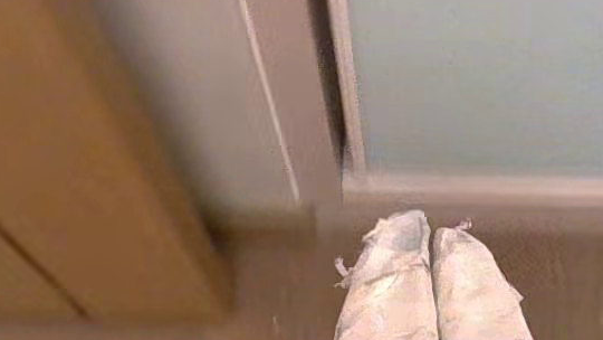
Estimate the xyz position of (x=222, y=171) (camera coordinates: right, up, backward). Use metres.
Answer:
(-0.076, -0.004, -0.730)

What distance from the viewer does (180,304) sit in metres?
0.726

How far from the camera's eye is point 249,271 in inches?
31.73

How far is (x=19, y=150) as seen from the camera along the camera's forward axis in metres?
0.516

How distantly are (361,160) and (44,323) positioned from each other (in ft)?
1.279

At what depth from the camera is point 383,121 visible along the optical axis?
684mm

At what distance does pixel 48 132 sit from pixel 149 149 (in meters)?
0.074

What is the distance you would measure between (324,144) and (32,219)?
0.266 meters

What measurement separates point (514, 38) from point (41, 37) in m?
0.353

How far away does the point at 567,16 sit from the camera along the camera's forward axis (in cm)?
56.0

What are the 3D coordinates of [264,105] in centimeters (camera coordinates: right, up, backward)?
(-3.1, 5.4, -64.8)

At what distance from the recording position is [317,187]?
76.5 cm

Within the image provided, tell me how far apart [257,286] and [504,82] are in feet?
1.131

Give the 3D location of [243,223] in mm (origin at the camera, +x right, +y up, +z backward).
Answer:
(-61, -59, -787)

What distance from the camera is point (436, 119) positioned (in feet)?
2.215

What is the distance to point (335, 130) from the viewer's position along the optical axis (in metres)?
0.708

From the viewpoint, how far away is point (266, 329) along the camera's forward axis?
2.502 feet

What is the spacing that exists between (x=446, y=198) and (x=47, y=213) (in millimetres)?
398
